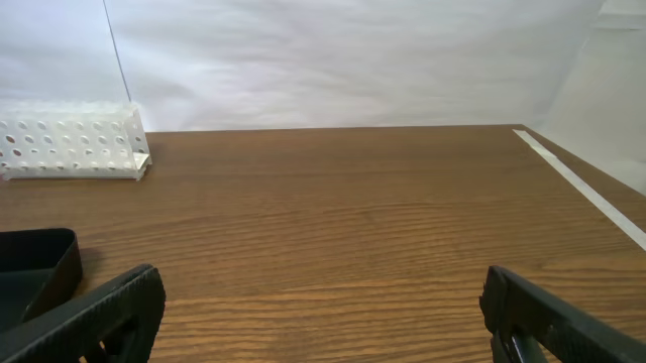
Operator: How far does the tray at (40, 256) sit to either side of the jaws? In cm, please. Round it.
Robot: 27 cm to the left
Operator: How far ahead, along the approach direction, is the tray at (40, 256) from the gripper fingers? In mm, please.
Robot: 133 mm
